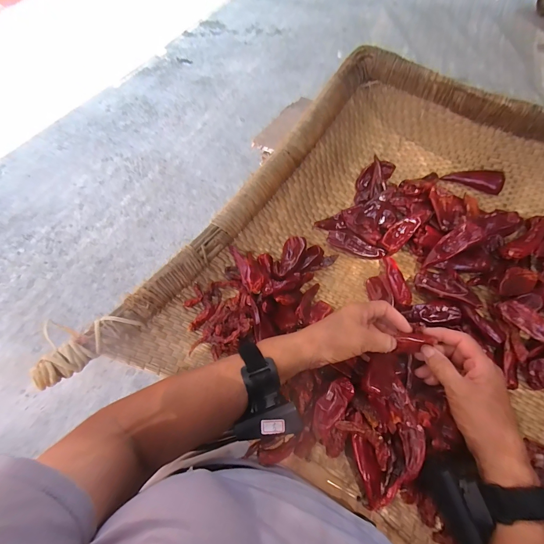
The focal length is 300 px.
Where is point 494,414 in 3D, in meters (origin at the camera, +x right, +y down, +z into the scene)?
(0.216, 0.138, 0.288)

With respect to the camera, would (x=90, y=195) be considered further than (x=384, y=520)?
Yes

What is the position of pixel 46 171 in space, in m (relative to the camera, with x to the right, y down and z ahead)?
(-0.959, -0.427, 1.265)

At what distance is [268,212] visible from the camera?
1.575ft

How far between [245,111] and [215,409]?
5.263 feet

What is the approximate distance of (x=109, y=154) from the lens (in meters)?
1.336

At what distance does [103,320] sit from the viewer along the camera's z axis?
363mm

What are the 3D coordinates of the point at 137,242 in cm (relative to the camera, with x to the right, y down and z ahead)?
(-49.1, -10.7, 108.9)

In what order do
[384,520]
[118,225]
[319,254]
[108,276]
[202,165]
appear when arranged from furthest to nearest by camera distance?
[202,165] → [118,225] → [108,276] → [319,254] → [384,520]

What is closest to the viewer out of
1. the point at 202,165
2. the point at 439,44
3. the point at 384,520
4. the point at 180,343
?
the point at 384,520

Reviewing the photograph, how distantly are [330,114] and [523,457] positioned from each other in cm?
50.2

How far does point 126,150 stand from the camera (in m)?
1.362

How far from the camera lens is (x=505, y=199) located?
0.493 metres

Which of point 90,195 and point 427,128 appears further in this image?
point 90,195

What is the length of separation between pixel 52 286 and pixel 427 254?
1.061 meters

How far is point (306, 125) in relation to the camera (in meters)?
0.475

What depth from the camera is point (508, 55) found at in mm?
1824

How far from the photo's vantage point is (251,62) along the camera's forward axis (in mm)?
1831

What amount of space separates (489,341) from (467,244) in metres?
0.140

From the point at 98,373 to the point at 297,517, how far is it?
2.607ft

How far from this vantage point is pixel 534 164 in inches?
18.49

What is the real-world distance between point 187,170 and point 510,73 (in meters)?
1.907
